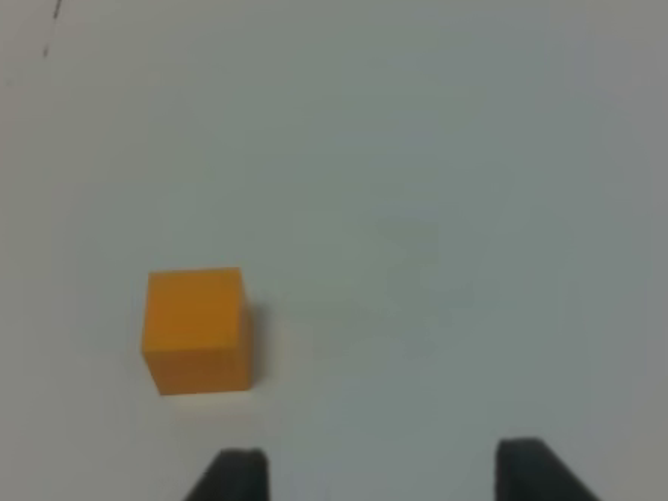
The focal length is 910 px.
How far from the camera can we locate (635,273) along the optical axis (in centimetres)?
42.9

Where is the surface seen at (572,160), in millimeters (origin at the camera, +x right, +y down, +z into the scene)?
(125, -47, 478)

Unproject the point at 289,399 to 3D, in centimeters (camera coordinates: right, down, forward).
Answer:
(-1.9, 6.5, 39.6)

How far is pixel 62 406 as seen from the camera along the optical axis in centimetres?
40.0

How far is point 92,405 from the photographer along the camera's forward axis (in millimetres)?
400

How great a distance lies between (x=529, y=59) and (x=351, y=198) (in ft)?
0.483

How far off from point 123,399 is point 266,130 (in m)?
0.177

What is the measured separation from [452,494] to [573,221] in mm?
159

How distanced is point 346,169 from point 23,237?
169mm

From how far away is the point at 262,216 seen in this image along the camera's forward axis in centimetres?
46.4

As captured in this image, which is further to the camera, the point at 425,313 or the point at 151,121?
the point at 151,121

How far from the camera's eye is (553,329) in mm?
411

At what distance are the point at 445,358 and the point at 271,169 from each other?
14.7 centimetres

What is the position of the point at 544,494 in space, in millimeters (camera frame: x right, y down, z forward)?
(23, 26, 99)

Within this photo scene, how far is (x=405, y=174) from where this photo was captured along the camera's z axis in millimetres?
478

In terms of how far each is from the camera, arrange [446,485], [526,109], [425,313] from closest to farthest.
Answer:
1. [446,485]
2. [425,313]
3. [526,109]

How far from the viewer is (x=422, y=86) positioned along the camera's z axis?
521 millimetres

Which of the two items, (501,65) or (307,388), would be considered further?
(501,65)

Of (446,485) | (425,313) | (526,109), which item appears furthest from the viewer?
(526,109)

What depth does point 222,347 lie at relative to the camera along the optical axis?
0.370 meters

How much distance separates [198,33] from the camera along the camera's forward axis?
1.841 feet

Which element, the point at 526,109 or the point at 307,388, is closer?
the point at 307,388

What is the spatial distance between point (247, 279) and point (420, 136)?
0.130 m
